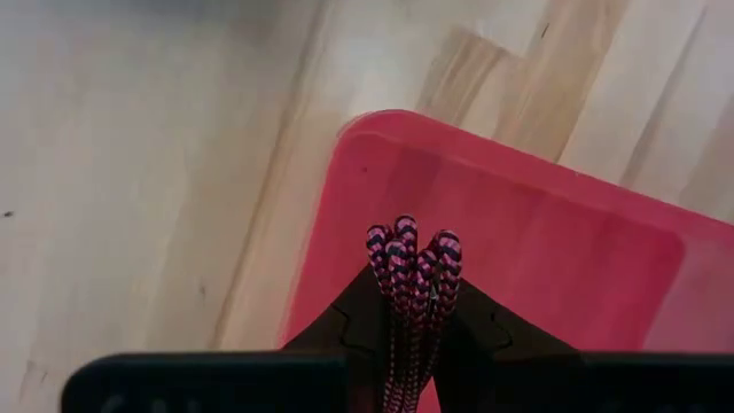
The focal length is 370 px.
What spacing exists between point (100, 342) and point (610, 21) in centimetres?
29.3

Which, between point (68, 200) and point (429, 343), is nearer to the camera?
point (429, 343)

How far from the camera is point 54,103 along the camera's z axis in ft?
0.470

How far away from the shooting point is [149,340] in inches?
6.80

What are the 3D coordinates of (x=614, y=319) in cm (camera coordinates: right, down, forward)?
(15.6, 6.9, 23.5)

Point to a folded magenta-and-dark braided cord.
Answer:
(410, 275)

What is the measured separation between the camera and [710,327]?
0.833 feet

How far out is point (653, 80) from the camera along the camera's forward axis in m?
0.201

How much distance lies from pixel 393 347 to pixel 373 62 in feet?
0.424

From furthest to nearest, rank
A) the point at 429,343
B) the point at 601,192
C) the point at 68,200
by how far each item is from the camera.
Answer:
the point at 601,192 → the point at 68,200 → the point at 429,343

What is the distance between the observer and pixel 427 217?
0.619ft

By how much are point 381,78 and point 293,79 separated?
4.0cm

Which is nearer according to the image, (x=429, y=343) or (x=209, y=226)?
(x=429, y=343)

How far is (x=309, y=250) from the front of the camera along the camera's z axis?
0.179 metres

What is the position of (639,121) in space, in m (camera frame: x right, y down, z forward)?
(0.150, -0.050, 0.205)

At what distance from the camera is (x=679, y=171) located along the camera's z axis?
220 millimetres

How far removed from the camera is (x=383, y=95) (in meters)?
0.171

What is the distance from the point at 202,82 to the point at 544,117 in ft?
0.539
